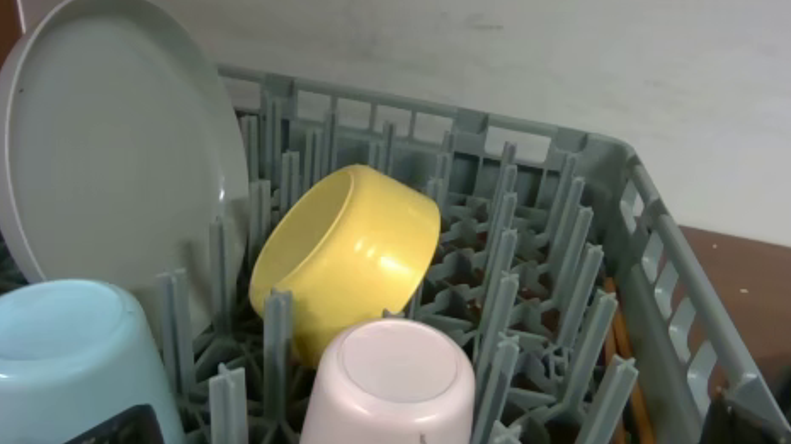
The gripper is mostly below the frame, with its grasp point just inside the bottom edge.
<question>The gripper tips — how far from the pink cup @ (386, 426)? Answer in inches.</question>
<answer>3.5</answer>
